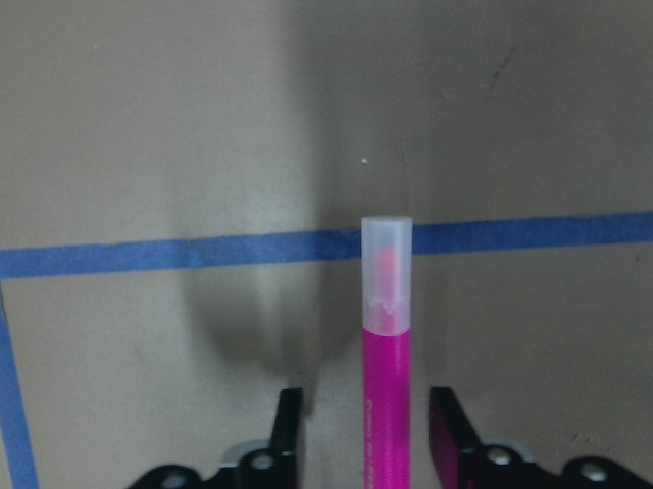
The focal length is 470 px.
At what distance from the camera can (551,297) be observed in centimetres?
16.9

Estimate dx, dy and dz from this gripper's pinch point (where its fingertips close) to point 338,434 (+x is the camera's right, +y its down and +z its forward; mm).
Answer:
(-9, 15, 21)

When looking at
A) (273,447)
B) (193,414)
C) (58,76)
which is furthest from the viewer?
(193,414)

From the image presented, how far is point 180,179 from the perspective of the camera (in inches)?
6.47

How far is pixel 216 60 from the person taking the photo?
158 millimetres

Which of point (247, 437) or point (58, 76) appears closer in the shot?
point (58, 76)

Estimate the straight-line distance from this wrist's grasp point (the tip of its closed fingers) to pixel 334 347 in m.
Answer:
0.027

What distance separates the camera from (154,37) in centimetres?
15.6

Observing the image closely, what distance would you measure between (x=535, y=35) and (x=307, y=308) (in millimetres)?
121

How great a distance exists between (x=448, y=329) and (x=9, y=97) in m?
0.172

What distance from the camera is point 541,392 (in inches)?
6.89

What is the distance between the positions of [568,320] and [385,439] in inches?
3.15

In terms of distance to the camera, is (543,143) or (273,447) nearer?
(273,447)

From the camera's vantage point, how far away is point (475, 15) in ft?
0.504

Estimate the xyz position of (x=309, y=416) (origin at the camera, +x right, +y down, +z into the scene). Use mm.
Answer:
(-6, 50, 137)

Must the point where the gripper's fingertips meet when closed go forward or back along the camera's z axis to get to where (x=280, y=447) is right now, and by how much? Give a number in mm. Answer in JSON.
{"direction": "back", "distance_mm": 41}

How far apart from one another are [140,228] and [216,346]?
1.99 inches

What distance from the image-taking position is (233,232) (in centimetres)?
16.7

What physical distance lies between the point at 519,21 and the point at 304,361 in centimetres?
13.8

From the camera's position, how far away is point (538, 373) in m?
0.174

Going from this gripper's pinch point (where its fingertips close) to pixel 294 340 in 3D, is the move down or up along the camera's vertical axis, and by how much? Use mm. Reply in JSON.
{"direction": "up", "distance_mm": 23}

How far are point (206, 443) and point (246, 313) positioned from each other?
5.5cm

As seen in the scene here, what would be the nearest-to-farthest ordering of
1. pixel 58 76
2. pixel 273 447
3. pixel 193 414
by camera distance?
1. pixel 273 447
2. pixel 58 76
3. pixel 193 414

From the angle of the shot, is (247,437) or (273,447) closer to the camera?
(273,447)

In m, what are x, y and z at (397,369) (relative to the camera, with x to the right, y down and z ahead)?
(0.021, 0.039, 0.146)

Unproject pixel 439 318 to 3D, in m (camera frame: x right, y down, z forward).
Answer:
(0.039, 0.027, 0.171)

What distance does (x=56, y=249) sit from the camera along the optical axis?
0.167 metres
